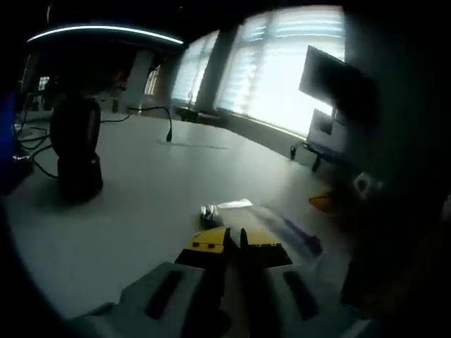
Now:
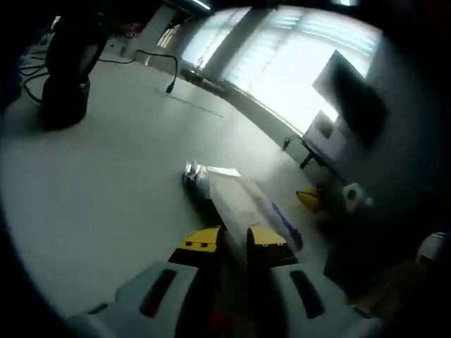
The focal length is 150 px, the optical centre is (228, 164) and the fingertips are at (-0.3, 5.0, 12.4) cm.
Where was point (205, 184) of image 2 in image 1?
[219, 220]
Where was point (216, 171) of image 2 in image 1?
[229, 206]
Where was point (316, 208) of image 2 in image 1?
[330, 211]
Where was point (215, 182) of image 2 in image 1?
[227, 215]
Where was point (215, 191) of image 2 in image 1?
[229, 224]
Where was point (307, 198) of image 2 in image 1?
[320, 202]
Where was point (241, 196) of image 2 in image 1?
[253, 222]
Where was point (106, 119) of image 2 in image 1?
[121, 183]
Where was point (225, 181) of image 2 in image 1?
[237, 212]
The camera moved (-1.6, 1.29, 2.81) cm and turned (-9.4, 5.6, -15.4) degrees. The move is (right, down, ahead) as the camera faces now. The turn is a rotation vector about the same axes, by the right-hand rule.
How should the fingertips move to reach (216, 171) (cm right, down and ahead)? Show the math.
Same point in image 1: (229, 206)
Lens distortion: small
With the camera's turn undone = (229, 206) rotated by (9.4, -5.6, 15.4) degrees = (207, 178)
Shift in x = 207 - 216 = -9 px, too small to triangulate
Estimated depth ≈ 21.4 cm
Right of the camera = (x - centre x) * depth / focal length = (216 - 228) * 21.4 / 150 = -1.7 cm
Down from the camera = (y - centre y) * depth / focal length = (171 - 164) * 21.4 / 150 = 1.0 cm
Offset = (right, down, depth) - fingertips = (-1.7, 1.0, 21.4) - (-0.3, 5.0, 12.4) = (-1.4, -4.0, 9.0) cm
Between the fingers? no
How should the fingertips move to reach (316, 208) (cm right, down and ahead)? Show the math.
Same point in image 1: (330, 211)
Lens distortion: too large to triangulate
Estimated depth ≈ 27.4 cm
Right of the camera ≈ 18.8 cm
Down from the camera ≈ 9.3 cm
Offset = (right, down, depth) - fingertips = (18.8, 9.3, 27.4) - (-0.3, 5.0, 12.4) = (19.1, 4.3, 15.0) cm
Between the fingers? no
